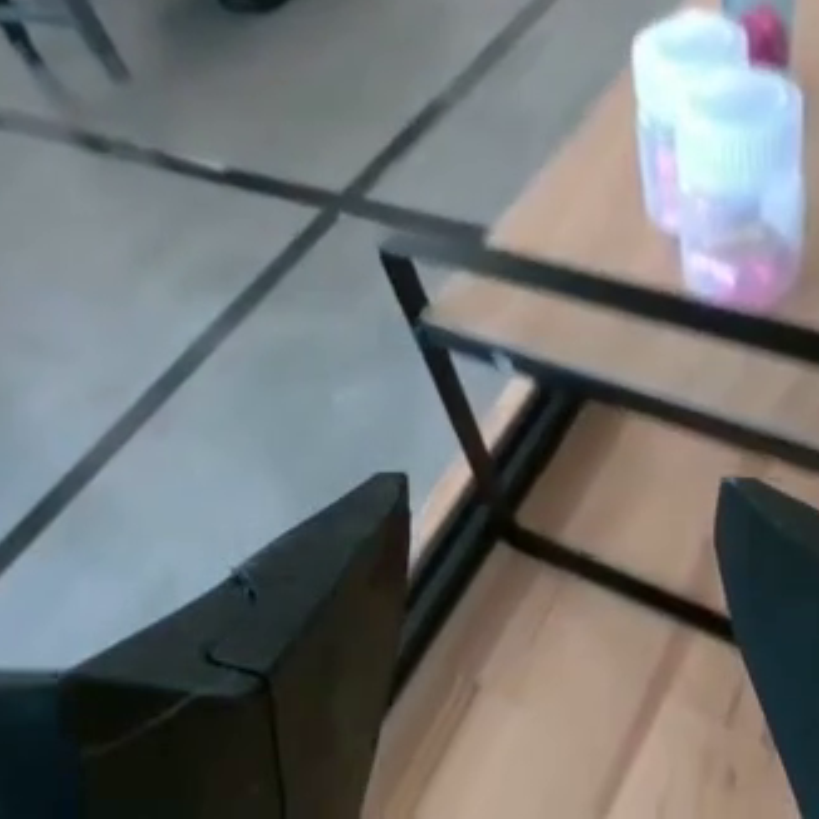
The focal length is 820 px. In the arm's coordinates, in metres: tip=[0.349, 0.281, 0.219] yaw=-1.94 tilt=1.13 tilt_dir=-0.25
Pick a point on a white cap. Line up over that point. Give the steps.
White cap: at (692, 43)
Going straight down, the gripper lands at: (653, 737)
Gap right in the image ≈ 0.039 m
Gap up in the image ≈ 0.163 m
Image right, in the arm's axes = (cos(yaw), sin(yaw)) = (cos(-1.94), sin(-1.94)) = (-0.361, -0.933)
Image up, in the arm's axes = (-sin(yaw), cos(yaw)) = (0.933, -0.361)
Move = gap right × image right + gap up × image up = 0.039 × (-0.361, -0.933) + 0.163 × (0.933, -0.361) = (0.138, -0.095) m
New position = tip + move = (0.349, 0.281) + (0.138, -0.095) = (0.487, 0.186) m
Length of the move = √(0.138² + (-0.095)²) = 0.168 m
Lined up already (within 0.02 m)? 0.168 ≥ 0.02, so no
